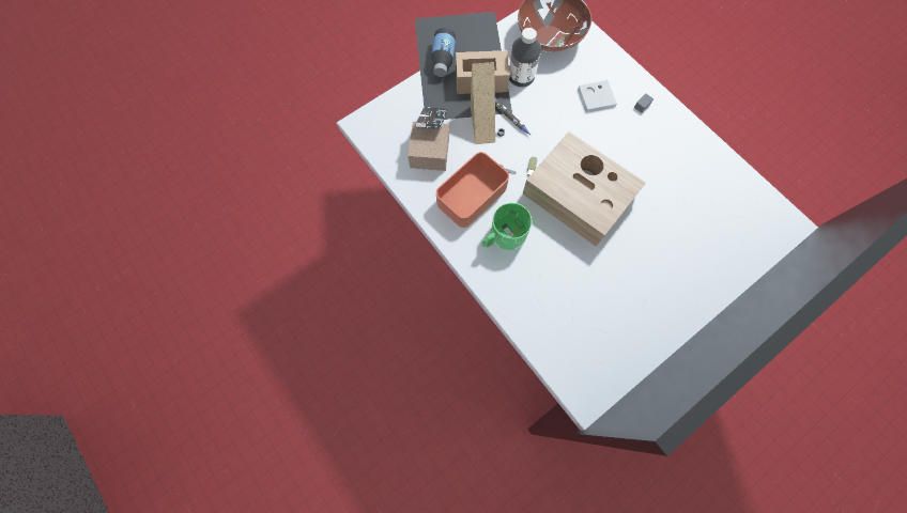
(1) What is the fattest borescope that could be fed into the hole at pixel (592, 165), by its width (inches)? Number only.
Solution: 2
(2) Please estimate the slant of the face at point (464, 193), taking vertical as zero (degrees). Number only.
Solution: 90
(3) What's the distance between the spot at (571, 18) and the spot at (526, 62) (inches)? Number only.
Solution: 9
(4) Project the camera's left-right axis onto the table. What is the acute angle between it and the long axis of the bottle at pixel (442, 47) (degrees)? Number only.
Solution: 84
